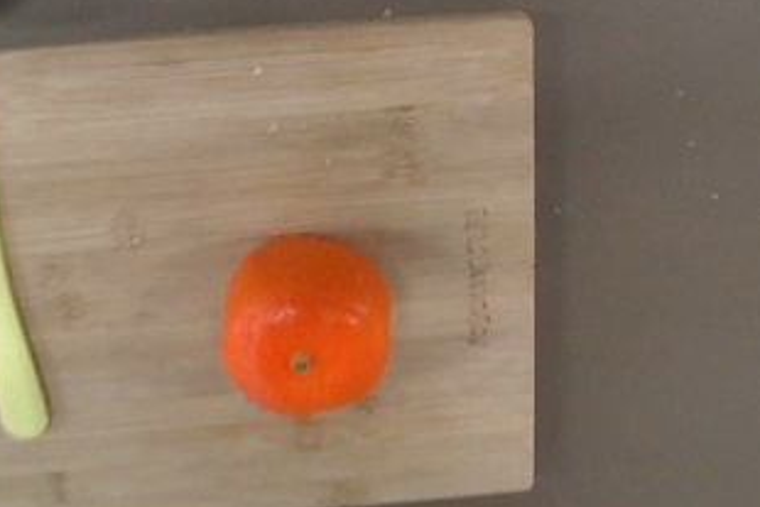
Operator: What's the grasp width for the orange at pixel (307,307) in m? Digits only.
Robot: 0.066
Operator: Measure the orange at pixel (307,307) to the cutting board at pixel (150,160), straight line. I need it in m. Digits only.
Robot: 0.096
